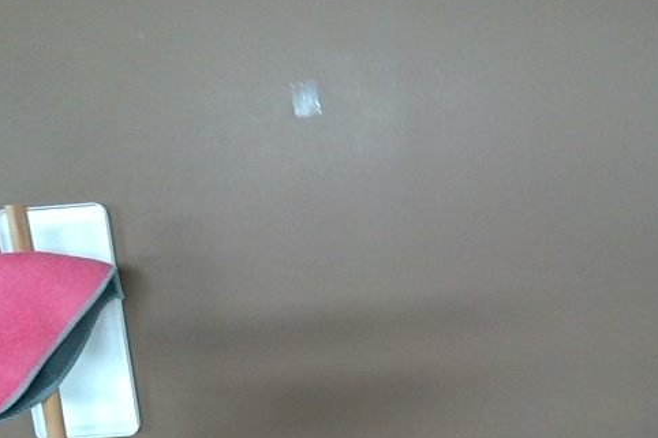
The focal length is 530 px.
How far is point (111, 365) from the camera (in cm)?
53.8
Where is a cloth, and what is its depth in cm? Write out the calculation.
Pixel: (12, 324)
Endpoints: (18, 253), (32, 405)
Span in the image = √((32 - 18)² + (405 - 253)²) = 153 px
Actual span ≈ 12.3 cm
Depth = focal length · actual span / span in the image = 530 · 12.3 / 153 = 42.6 cm
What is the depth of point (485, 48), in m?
0.505
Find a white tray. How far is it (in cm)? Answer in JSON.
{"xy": [96, 385], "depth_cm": 54.1}
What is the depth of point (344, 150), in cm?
51.7
